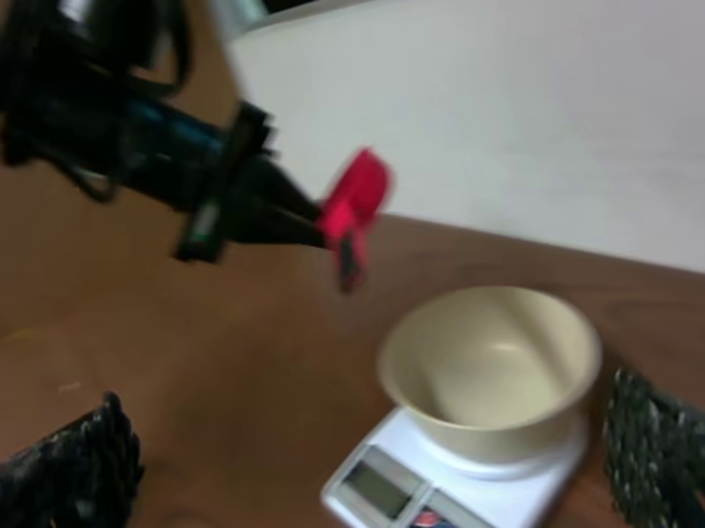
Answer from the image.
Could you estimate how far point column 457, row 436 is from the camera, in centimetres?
34.0 centimetres
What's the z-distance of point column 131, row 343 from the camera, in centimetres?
74.9 centimetres
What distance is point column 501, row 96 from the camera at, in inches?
24.2 inches
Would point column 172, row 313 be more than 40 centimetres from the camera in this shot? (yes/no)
Yes
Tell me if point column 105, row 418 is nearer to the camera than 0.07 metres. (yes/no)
No
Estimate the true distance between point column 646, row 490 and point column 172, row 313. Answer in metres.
0.800 metres
